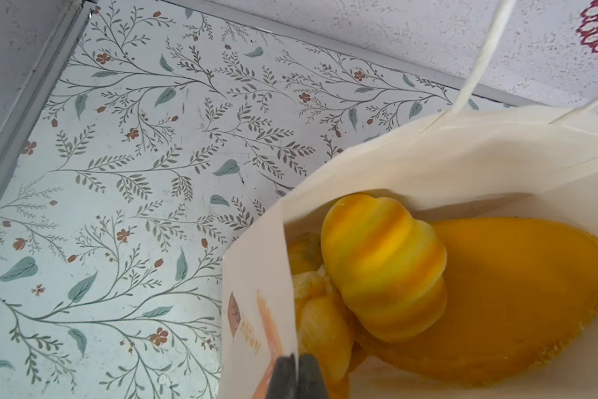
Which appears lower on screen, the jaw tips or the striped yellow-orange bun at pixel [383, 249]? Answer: the jaw tips
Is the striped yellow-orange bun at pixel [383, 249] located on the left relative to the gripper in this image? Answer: no
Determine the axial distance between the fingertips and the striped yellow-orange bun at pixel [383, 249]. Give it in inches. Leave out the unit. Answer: 2.7
